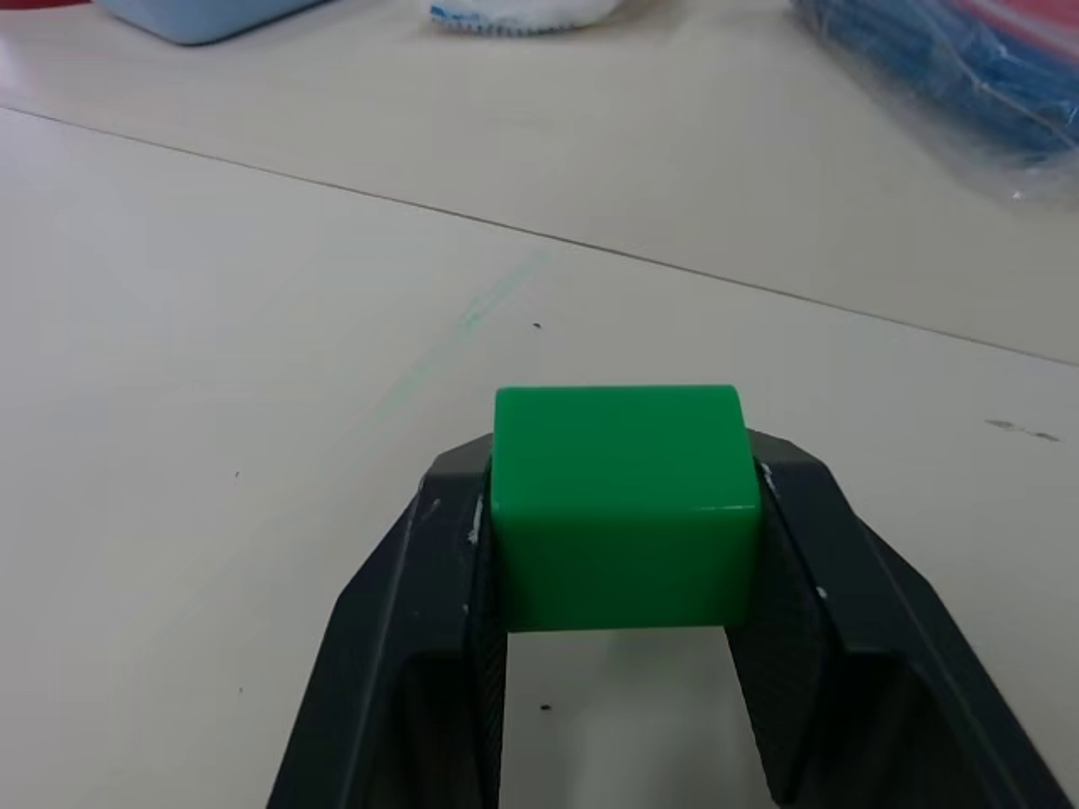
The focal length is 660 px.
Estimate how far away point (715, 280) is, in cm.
16.4
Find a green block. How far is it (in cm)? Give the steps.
Pixel: (628, 496)
Endpoints: (491, 509), (759, 506)
Span in the image = √((759 - 491)² + (509 - 506)²) = 268 px
Physical span ≈ 2.8 cm
Depth = focal length × physical span / span in the image = 660 × 2.8 / 268 = 6.9 cm
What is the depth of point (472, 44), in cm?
30.0
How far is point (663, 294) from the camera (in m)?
0.162
